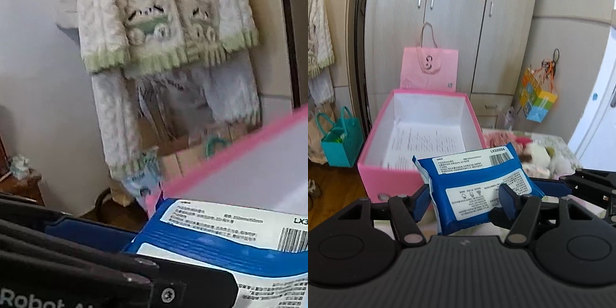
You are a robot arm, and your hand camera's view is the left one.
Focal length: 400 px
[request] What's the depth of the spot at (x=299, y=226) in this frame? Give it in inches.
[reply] 6
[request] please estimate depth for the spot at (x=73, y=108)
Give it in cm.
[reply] 172
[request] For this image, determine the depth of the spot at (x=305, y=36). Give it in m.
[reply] 1.25
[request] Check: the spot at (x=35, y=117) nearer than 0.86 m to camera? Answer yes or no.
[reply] no
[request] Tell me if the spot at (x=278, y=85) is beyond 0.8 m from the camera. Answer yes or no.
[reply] yes
